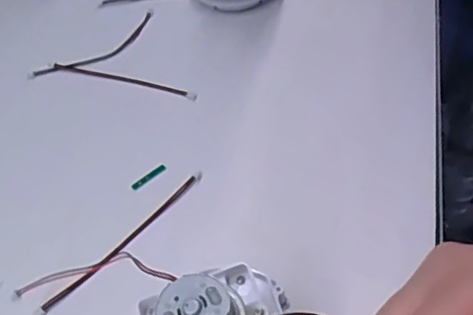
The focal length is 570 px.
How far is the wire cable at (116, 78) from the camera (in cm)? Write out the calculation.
Edges: (52, 66), (196, 96)
Real size ≈ 9.7 cm
Size in pixels = √((196 - 52)² + (96 - 66)²) = 147 px
Depth = focal length × real size / size in pixels = 570 × 9.7 / 147 = 37.6 cm
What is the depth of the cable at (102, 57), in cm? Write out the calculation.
Edges: (29, 77), (153, 12)
Real size ≈ 9.7 cm
Size in pixels = √((153 - 29)² + (77 - 12)²) = 140 px
Depth = focal length × real size / size in pixels = 570 × 9.7 / 140 = 39.5 cm
